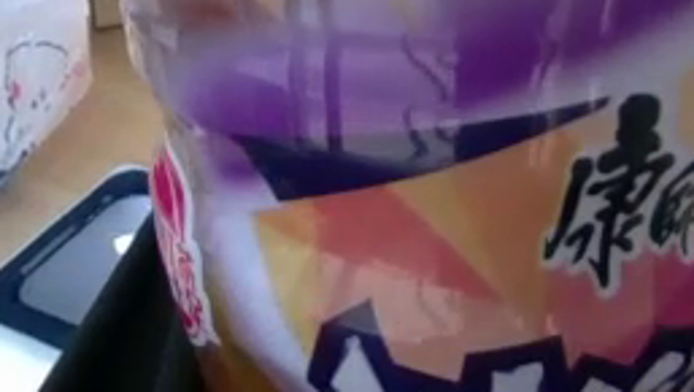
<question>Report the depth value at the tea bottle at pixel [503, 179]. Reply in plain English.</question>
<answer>Seen from the camera, the tea bottle at pixel [503, 179] lies at a depth of 6.2 centimetres.</answer>
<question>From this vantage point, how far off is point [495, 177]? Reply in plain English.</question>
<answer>Point [495, 177] has a depth from the camera of 6.2 centimetres.</answer>
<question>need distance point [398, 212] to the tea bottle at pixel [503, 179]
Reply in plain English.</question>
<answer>The actual distance between point [398, 212] and the tea bottle at pixel [503, 179] is close to 0.8 centimetres.</answer>
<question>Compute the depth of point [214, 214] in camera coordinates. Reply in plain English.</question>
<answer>In camera coordinates, point [214, 214] has a depth of 7.2 centimetres.</answer>
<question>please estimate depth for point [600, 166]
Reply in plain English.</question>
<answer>Relative to the camera, point [600, 166] sits at a depth of 6.2 centimetres.</answer>
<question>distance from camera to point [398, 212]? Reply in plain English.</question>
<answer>The depth of point [398, 212] is 6.4 centimetres.</answer>
